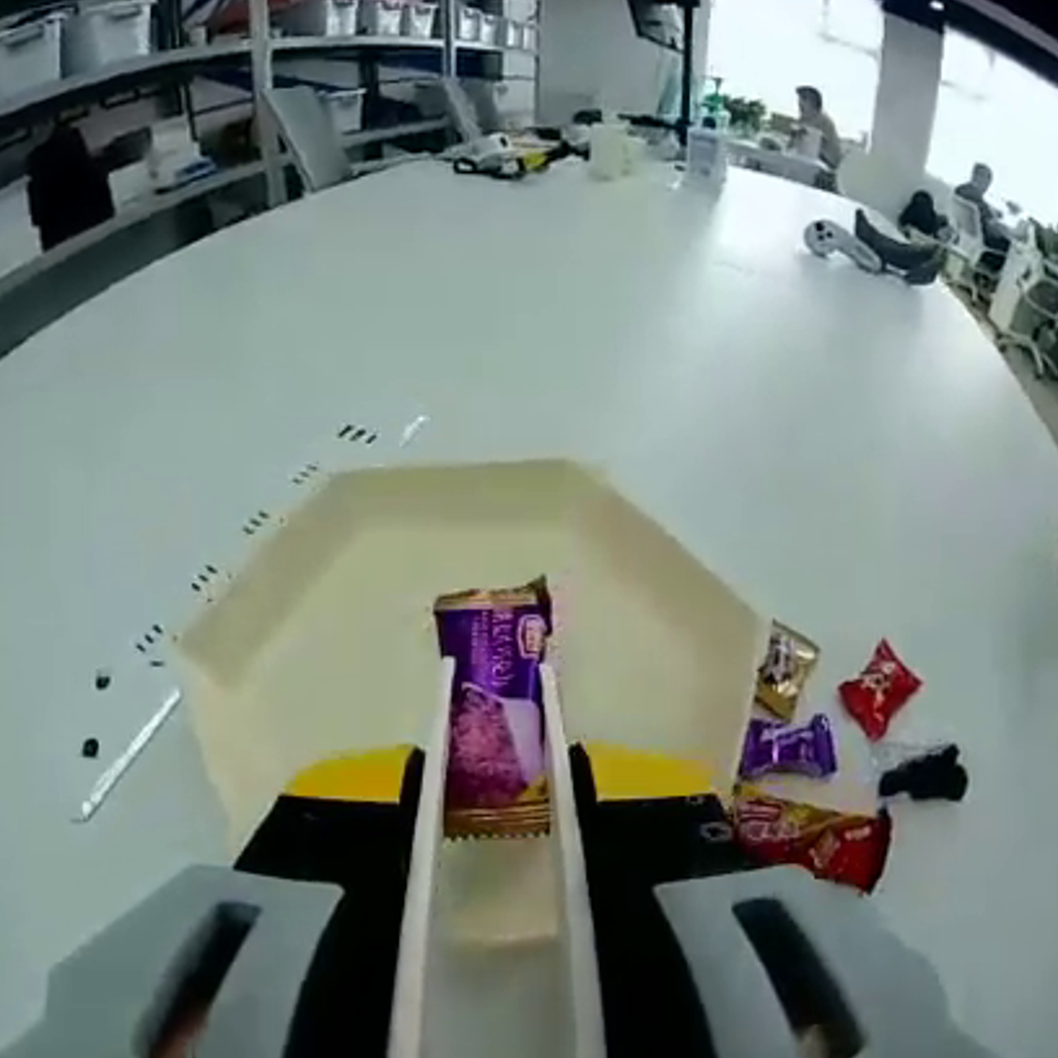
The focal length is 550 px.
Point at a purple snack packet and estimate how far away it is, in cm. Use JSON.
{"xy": [509, 685], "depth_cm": 13.7}
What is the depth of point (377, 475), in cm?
24.4
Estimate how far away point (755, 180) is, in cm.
114.8
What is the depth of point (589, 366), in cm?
37.3
